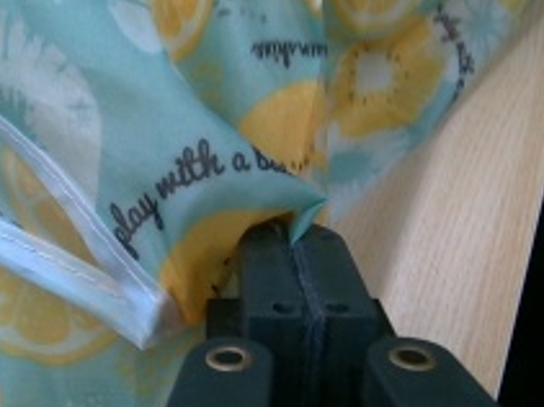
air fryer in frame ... No
front-most of the spot at (274, 189), the spot at (437, 127) ... The spot at (274, 189)
can see the cloth ... Yes
spatial distance the spot at (483, 47) to the spot at (212, 289) ... 12.7 cm
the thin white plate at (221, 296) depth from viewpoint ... No thin white plate in this image
